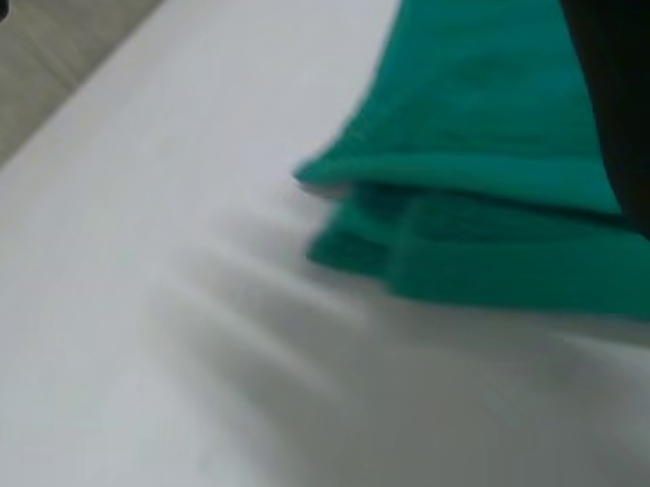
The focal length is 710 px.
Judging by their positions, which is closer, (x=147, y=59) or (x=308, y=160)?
(x=308, y=160)

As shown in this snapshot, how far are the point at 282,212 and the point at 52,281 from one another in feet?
0.54

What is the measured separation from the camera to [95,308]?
336mm

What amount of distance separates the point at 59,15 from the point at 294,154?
44.7 cm

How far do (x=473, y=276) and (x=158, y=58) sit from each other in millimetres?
429

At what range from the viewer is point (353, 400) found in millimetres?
214

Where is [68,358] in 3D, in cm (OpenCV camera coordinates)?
(-11.8, 5.3, 32.0)

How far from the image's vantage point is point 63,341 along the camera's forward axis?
335 mm

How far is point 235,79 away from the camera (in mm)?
425

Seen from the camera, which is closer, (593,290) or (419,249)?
(593,290)

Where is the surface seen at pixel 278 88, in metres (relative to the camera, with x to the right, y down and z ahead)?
(-0.026, -0.085, 0.379)

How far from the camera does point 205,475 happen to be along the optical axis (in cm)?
22.7

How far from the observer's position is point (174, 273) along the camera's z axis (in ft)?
1.04

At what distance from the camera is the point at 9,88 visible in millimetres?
638

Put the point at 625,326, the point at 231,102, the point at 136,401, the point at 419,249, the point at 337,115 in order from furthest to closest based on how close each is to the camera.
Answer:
1. the point at 231,102
2. the point at 337,115
3. the point at 136,401
4. the point at 419,249
5. the point at 625,326

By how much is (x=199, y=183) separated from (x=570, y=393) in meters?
0.23

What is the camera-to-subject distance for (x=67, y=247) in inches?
16.05

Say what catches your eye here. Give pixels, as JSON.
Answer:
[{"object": "towel", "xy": [480, 97]}]
